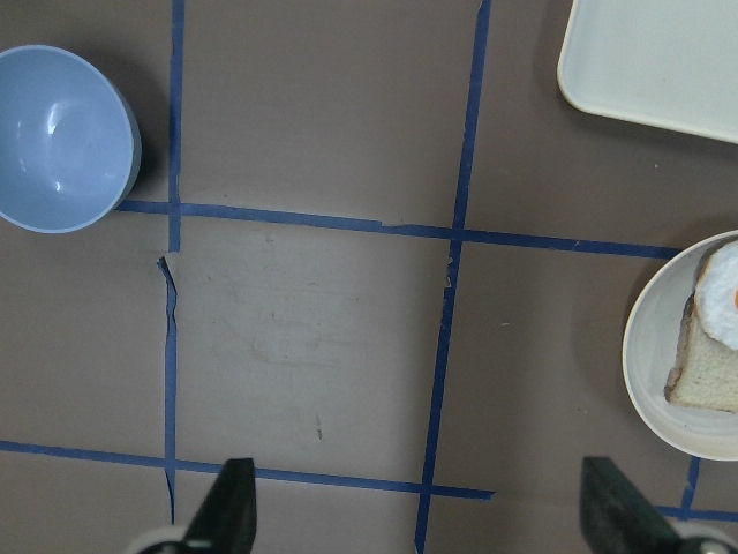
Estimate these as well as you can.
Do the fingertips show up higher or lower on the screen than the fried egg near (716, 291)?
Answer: In the picture, the fingertips appear lower than the fried egg near (716, 291).
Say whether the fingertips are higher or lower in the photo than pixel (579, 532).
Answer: In the photo, the fingertips appear higher than pixel (579, 532).
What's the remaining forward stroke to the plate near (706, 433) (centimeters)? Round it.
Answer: 30 centimeters along the approach axis.
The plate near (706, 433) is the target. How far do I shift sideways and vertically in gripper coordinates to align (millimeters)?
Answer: Go 282 millimeters to the right and 111 millimeters down.
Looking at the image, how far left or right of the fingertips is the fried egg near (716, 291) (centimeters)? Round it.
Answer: It's 26 centimeters to the right.
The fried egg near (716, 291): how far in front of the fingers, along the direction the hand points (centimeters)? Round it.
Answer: I'd say 27 centimeters.
